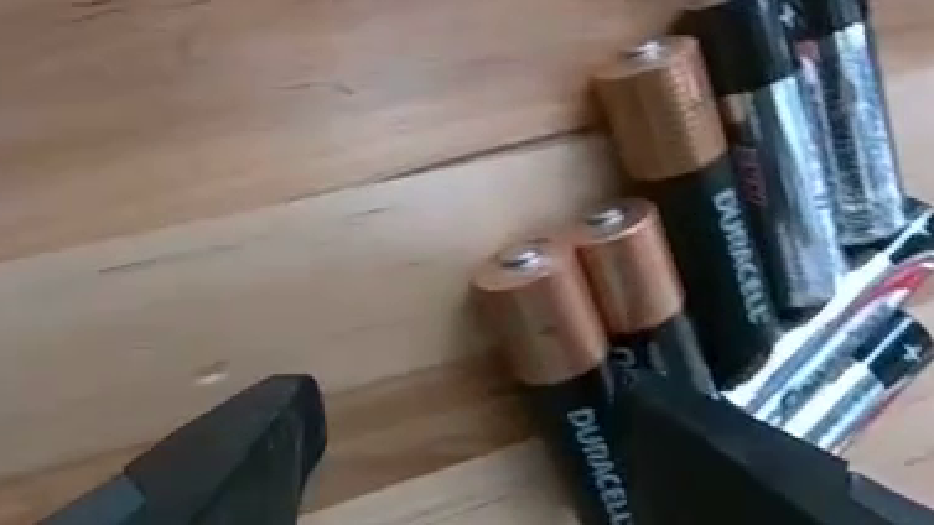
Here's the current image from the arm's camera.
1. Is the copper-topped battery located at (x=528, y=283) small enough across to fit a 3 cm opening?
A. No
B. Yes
B. Yes
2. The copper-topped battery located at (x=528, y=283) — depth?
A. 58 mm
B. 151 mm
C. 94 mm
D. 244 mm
C. 94 mm
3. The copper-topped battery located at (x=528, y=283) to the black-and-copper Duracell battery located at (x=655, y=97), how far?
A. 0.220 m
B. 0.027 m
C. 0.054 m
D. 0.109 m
B. 0.027 m
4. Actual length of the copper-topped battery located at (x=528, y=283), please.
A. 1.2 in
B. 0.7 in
B. 0.7 in
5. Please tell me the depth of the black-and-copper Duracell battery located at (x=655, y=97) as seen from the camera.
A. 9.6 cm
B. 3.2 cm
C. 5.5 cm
A. 9.6 cm
